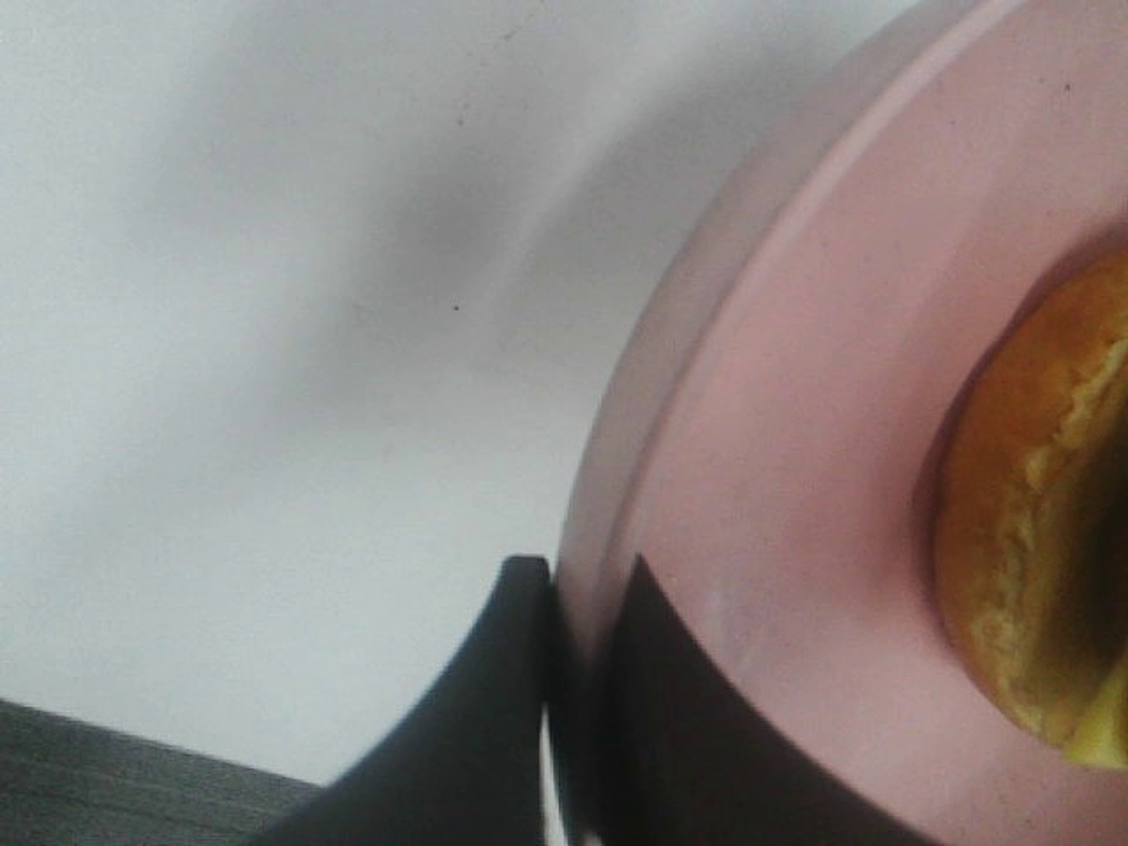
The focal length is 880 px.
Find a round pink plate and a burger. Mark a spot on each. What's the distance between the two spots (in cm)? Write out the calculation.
Round pink plate: pixel (811, 441), depth ≈ 12.6 cm
Burger: pixel (1040, 529), depth ≈ 13.0 cm
Difference in the image plane ≈ 3.6 cm
Depth difference = 13.0 − 12.6 = 0.4 cm
Straight-line distance = √(difference in the image plane² + depth difference²) = √(3.6² + 0.4²) = 3.6 cm
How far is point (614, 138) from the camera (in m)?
0.221
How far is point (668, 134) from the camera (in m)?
0.228
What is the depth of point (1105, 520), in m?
0.136
